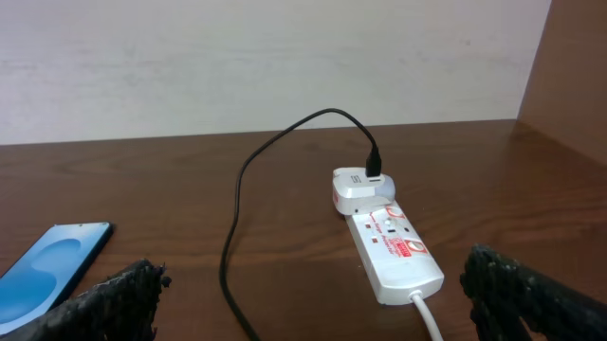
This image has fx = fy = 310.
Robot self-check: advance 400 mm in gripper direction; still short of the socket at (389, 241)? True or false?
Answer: false
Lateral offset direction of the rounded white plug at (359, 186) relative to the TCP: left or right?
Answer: right
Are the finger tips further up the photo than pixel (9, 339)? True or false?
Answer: true
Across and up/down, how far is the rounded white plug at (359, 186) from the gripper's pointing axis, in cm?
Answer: 6.3 to the right / 8.4 down
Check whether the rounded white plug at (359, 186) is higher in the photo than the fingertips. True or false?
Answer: true
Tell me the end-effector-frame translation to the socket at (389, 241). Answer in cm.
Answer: 8.7 to the right / 12.1 down / 17.7 forward
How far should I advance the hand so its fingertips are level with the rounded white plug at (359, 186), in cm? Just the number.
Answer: 22.4
